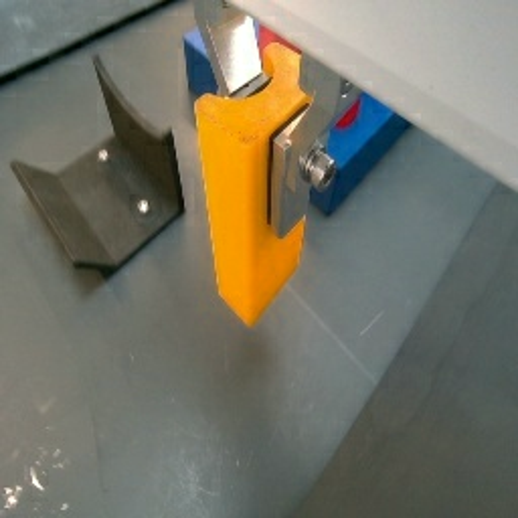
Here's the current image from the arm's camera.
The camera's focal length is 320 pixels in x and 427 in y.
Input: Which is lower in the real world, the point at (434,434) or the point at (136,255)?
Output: the point at (136,255)
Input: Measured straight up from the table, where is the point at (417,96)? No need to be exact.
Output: 20 cm
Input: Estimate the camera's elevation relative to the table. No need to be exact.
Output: 24 cm
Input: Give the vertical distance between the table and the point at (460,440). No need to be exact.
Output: 6 cm
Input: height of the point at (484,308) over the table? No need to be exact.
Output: 4 cm
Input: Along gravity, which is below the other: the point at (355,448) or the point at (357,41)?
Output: the point at (355,448)
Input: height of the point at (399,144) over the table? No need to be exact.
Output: 0 cm
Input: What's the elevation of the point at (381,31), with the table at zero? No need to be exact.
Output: 21 cm
